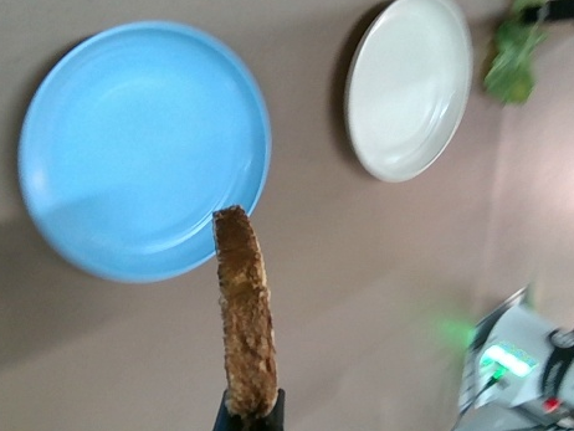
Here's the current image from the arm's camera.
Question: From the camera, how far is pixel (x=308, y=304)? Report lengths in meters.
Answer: 0.571 m

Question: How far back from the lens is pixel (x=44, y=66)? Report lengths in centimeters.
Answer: 32.5 cm

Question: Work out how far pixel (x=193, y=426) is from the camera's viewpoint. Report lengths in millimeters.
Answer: 514 mm

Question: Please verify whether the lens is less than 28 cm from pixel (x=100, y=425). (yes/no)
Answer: no

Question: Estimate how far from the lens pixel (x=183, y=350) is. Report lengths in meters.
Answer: 0.474 m

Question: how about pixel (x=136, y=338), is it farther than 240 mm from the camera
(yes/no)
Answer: yes

